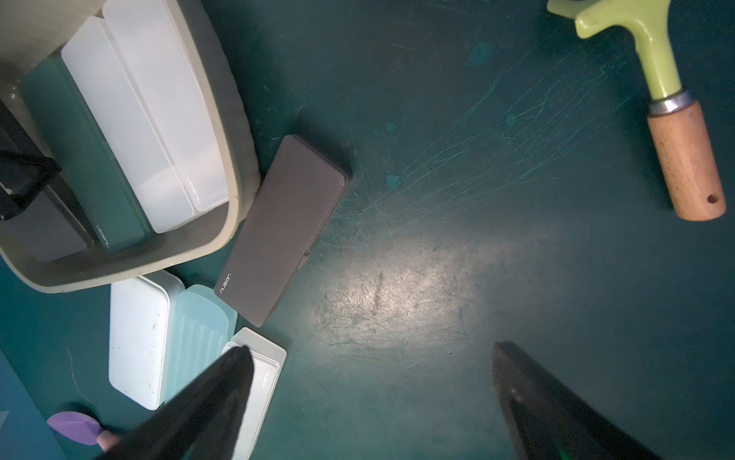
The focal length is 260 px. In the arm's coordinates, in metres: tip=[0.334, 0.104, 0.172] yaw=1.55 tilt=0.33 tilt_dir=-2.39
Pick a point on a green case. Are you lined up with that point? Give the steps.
Green case: pixel (77, 136)
Going straight down, the gripper lands at: (407, 237)
Gap right in the picture ≈ -0.352 m
Gap up in the picture ≈ 0.089 m
Picture right, in the arm's axes = (cos(yaw), sin(yaw)) = (cos(1.55), sin(1.55)) = (0.021, 1.000)
Picture up, in the arm's axes = (-sin(yaw), cos(yaw)) = (-1.000, 0.021)
Move = gap right × picture right + gap up × picture up = -0.352 × (0.021, 1.000) + 0.089 × (-1.000, 0.021) = (-0.096, -0.350) m
Target = tip + move = (0.334, 0.104) + (-0.096, -0.350) = (0.238, -0.246) m
Distance to move = √((-0.096)² + (-0.350)²) = 0.363 m
Lined up (within 0.02 m)? 0.363 ≥ 0.02, so no
